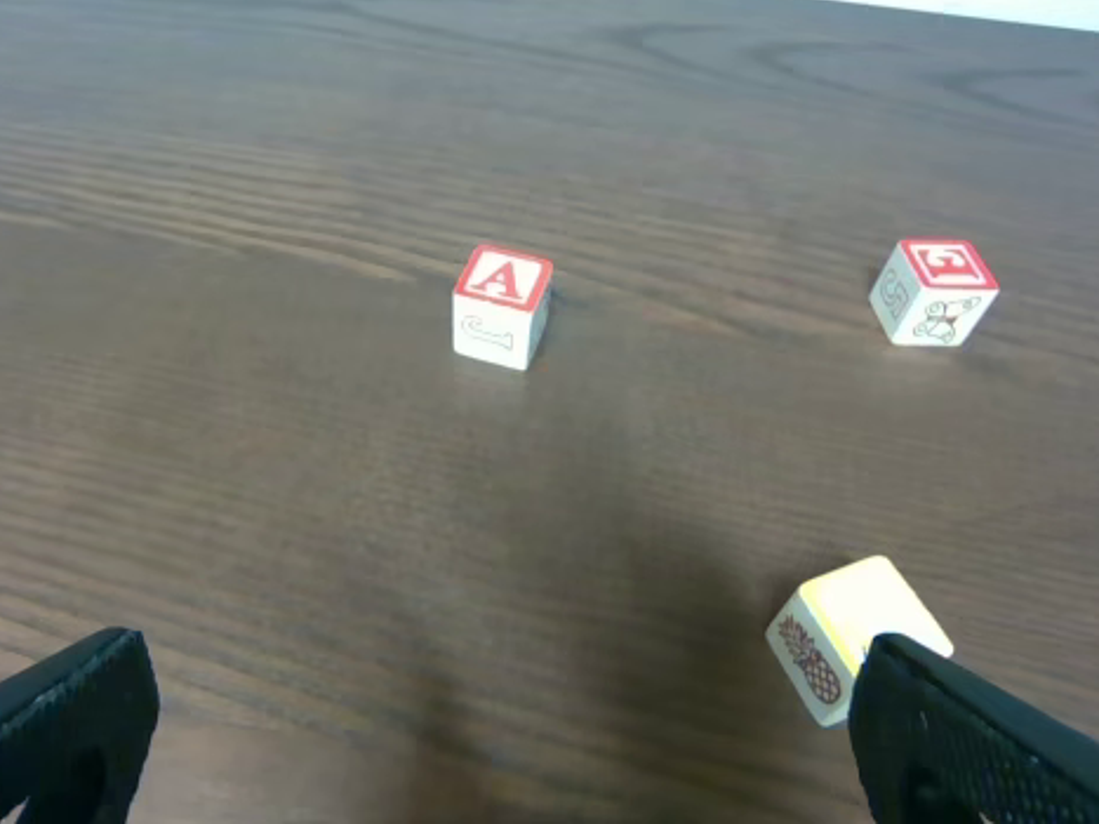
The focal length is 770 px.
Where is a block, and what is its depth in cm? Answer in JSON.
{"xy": [855, 603], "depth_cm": 19.9}
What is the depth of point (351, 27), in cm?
46.5
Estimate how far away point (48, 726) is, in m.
0.074
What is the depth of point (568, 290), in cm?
31.9
